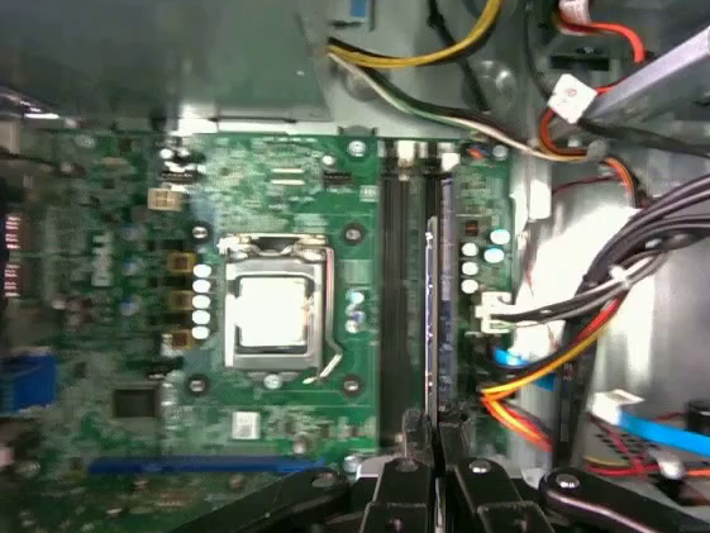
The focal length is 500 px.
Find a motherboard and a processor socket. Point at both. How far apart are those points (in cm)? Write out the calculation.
Motherboard: at (234, 308), depth: about 24.1 cm
Processor socket: at (280, 298), depth: about 24.3 cm
Difference across the image: about 2.2 cm
Depth difference = 24.3 - 24.1 = 0.2 cm
Total distance = sqrt(difference across the image^2 + depth difference^2) = sqrt(2.2^2 + 0.2^2) = 2.2 cm
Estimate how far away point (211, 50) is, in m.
0.163
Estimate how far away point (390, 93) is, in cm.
24.5
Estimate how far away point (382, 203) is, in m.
0.250
